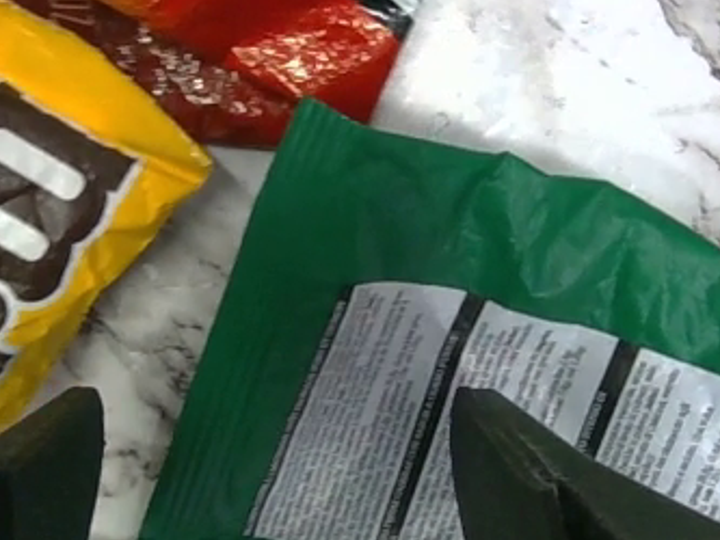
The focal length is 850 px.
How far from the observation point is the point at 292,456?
15.9 cm

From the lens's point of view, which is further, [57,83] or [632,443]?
[632,443]

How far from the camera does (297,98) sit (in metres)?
0.145

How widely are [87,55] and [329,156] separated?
0.134 feet

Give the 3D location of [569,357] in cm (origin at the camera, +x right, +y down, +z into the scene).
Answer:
(3.7, 1.6, 15.4)

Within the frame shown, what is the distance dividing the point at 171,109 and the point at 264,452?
0.065m

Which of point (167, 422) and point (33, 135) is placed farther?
point (167, 422)

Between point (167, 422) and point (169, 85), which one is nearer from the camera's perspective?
point (169, 85)

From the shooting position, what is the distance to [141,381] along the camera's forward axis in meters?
0.167

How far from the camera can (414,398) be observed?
0.157 meters

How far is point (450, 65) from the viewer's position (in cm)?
15.6

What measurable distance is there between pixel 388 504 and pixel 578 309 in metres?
0.051

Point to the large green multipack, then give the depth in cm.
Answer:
(485, 316), 15.3 cm

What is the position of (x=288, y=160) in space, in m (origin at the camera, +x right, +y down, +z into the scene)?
(-0.012, -0.017, 0.136)

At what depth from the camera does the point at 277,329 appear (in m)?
0.148

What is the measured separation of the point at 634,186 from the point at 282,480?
0.089 meters

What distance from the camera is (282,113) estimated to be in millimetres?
148

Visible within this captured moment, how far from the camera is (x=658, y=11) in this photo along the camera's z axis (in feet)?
0.519
